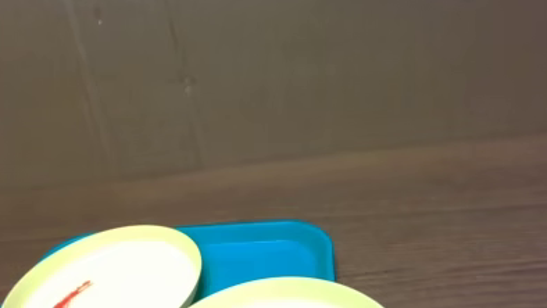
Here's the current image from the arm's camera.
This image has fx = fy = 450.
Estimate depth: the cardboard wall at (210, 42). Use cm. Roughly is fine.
around 58 cm
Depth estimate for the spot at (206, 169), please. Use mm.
around 640 mm
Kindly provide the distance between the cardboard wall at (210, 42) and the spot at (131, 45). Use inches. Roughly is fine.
around 4 in
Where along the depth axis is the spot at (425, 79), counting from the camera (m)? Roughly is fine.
around 0.58 m
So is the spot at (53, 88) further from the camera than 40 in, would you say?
no
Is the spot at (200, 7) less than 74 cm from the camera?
yes
